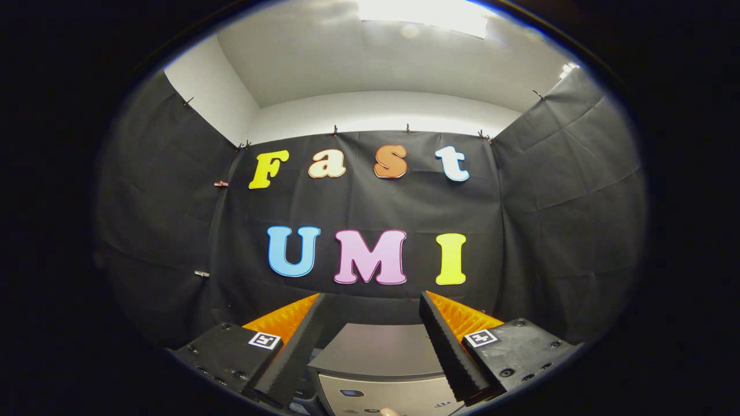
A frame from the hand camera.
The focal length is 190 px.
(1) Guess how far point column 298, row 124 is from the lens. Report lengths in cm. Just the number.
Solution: 182.1
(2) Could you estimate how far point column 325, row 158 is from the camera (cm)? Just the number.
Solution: 110.0
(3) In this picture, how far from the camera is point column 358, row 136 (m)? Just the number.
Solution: 1.150
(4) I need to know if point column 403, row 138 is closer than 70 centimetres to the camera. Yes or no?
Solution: No
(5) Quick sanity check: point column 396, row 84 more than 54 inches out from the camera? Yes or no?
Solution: Yes
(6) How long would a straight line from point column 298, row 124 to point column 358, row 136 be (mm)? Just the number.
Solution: 1197
